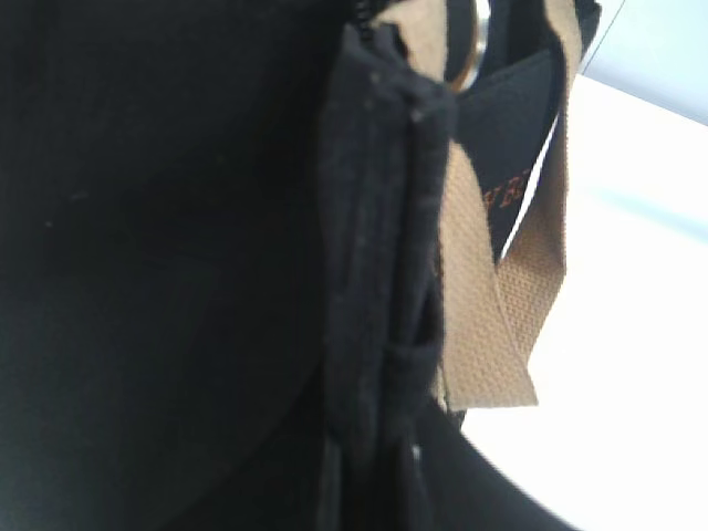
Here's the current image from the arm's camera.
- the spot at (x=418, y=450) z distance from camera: 7.9 cm
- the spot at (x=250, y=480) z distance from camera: 7.2 cm
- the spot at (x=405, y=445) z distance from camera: 8.0 cm
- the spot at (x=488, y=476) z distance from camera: 7.4 cm
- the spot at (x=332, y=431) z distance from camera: 8.5 cm
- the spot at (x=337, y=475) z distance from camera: 7.4 cm
